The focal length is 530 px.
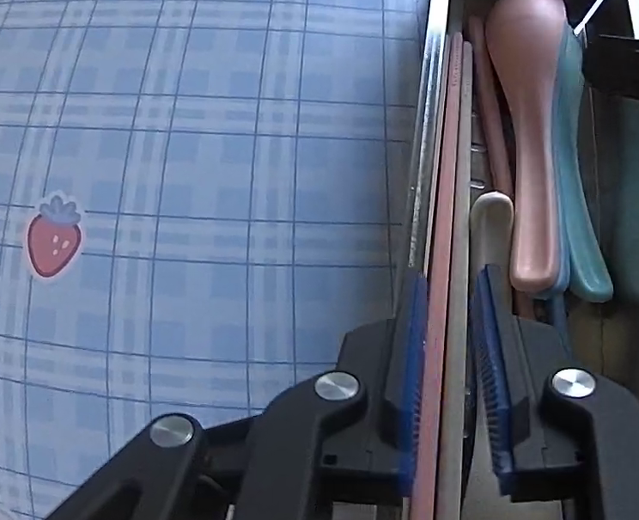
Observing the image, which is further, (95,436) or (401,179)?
(401,179)

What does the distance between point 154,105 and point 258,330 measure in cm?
9.7

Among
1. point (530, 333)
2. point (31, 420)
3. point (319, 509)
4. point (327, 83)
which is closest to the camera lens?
point (319, 509)

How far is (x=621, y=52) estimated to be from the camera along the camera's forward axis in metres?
0.14

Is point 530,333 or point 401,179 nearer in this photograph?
point 530,333

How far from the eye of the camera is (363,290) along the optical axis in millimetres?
188

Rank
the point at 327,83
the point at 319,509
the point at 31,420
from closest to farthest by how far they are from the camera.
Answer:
the point at 319,509 → the point at 31,420 → the point at 327,83

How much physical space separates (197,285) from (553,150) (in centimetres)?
14.3

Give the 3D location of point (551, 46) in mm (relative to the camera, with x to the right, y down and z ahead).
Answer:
(92, -85, 186)

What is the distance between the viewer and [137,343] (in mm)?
180

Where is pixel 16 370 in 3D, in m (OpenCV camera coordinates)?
(-0.116, 0.046, 0.174)

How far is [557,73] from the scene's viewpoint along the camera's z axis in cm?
18.8

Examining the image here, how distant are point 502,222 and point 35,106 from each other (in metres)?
0.20

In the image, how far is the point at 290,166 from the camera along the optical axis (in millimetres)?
198

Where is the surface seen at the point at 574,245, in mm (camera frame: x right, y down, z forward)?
(94, -3, 182)

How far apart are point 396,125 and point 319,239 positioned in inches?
2.22

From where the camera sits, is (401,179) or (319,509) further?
(401,179)

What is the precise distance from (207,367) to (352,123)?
108 millimetres

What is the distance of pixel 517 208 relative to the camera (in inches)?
7.17

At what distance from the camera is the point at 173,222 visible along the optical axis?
191mm

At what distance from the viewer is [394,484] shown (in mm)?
71

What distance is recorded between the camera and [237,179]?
19.6 cm

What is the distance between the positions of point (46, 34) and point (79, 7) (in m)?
0.02
